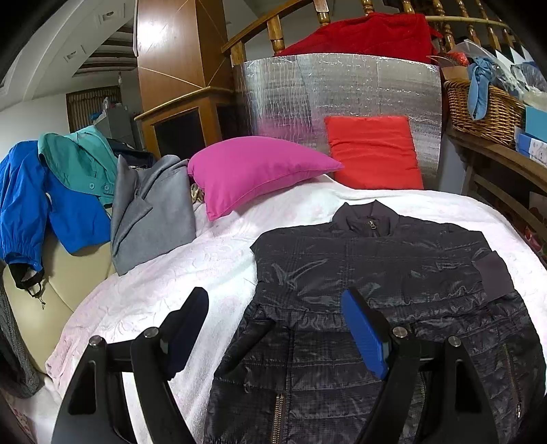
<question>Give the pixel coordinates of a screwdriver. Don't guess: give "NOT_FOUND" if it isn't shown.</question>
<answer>NOT_FOUND</answer>
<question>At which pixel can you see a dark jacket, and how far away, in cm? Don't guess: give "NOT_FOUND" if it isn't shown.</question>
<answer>376,290, 26.0 centimetres</answer>
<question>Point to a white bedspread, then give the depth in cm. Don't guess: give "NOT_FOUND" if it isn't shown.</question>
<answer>154,290, 39.0 centimetres</answer>
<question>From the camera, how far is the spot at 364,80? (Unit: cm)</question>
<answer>~70.0 centimetres</answer>
